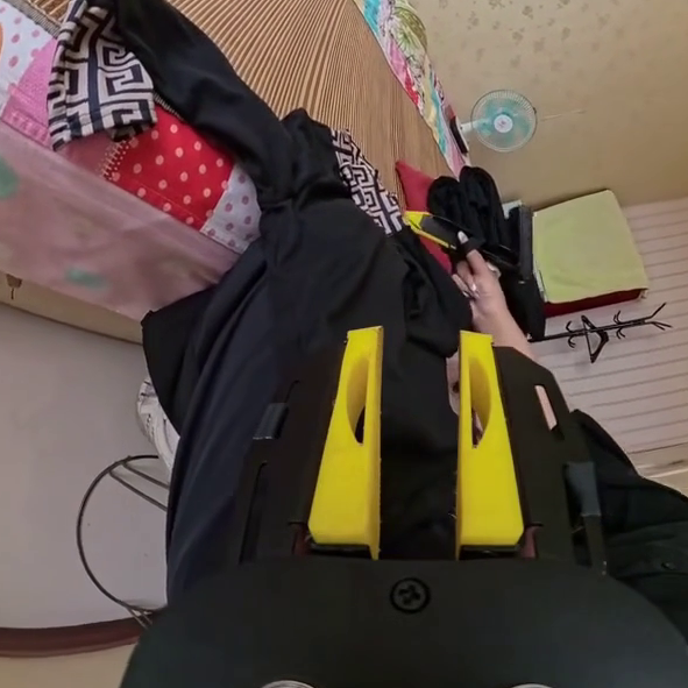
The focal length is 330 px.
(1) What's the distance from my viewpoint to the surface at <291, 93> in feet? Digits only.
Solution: 1.5
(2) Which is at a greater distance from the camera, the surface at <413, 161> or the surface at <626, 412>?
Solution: surface at <626, 412>
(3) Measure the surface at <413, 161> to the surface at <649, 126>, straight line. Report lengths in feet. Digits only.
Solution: 8.0
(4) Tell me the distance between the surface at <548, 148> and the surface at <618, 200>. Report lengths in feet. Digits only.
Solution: 3.8
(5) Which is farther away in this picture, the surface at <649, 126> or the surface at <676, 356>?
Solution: surface at <676, 356>
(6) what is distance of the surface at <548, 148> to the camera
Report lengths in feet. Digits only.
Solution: 6.7
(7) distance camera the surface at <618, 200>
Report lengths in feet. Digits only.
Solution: 7.7
